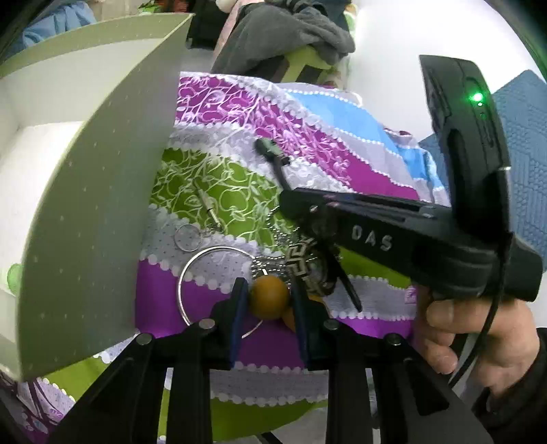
[request] In this picture, how far from the camera is the spot at pixel (350,279)? Answer in a sentence.
[reply] The camera sees the spot at pixel (350,279) at a depth of 18.5 centimeters.
[request] Find a metal pin and give the pixel. If something is missing from the image, reply "unknown".
[reply] (213,215)
[request] Can you see an orange gourd pendant? (Y/N)
[reply] Y
[request] the spot at pixel (208,262) or the spot at pixel (157,319) nearer to camera
Answer in a sentence.
[reply] Of the spot at pixel (208,262) and the spot at pixel (157,319), the shallower in depth is the spot at pixel (157,319).
